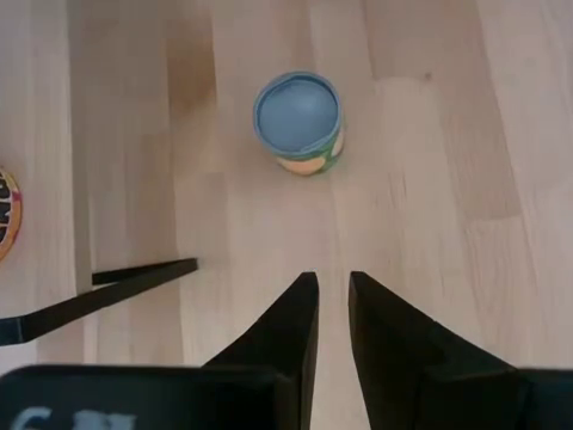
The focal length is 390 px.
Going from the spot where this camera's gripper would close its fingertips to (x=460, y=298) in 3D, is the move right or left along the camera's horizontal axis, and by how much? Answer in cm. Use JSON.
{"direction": "right", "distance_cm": 12.0}

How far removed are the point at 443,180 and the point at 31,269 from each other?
283 millimetres

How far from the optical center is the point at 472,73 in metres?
0.32

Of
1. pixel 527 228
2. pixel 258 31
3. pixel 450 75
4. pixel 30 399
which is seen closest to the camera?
pixel 30 399

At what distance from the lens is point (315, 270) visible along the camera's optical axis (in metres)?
0.31

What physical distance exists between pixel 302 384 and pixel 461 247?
268 mm

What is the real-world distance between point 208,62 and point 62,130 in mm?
191

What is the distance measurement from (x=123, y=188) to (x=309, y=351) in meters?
0.33

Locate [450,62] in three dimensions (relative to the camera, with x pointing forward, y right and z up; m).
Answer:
(0.321, 0.138, 0.128)

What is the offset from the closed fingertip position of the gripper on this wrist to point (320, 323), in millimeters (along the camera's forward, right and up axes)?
(197, 15, -66)

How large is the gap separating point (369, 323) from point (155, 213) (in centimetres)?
30.2

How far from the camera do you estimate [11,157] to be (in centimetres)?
21.2

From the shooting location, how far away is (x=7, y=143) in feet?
0.70

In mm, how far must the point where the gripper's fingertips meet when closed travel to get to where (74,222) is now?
153

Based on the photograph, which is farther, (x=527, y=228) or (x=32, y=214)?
(x=527, y=228)

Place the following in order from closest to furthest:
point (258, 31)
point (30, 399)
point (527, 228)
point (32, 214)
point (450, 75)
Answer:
point (30, 399) < point (32, 214) < point (527, 228) < point (450, 75) < point (258, 31)

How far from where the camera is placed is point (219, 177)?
34.4 cm

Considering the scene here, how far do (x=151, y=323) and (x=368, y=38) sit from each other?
312mm

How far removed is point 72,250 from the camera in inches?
7.74

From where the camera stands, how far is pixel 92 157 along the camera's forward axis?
0.37 meters

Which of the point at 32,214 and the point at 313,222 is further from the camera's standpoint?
the point at 313,222

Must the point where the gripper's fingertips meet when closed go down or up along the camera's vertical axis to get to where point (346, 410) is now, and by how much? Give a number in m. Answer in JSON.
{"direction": "down", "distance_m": 0.129}

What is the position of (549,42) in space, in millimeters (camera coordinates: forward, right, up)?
(308, 214, 140)

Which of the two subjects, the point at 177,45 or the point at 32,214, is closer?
the point at 32,214

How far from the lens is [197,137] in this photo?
35.5cm

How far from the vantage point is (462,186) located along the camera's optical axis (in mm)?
303

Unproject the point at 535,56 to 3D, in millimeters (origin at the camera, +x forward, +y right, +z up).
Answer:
(308, 202, 129)
